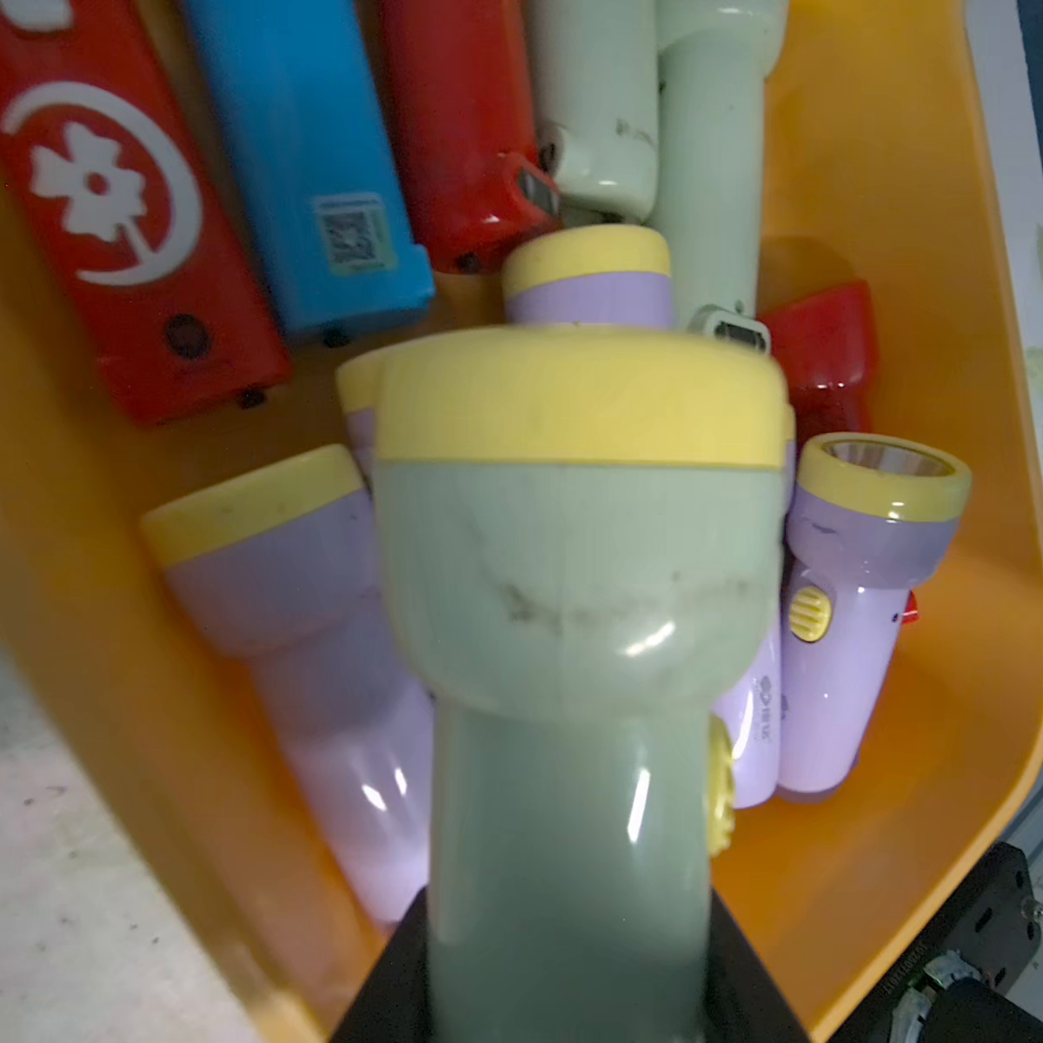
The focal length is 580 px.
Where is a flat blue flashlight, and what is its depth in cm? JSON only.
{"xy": [308, 164], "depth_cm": 12.5}
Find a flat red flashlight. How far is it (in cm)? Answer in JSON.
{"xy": [109, 207], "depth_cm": 11.3}
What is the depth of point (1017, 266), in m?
0.310
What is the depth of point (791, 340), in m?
0.184
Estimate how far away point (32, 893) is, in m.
0.139
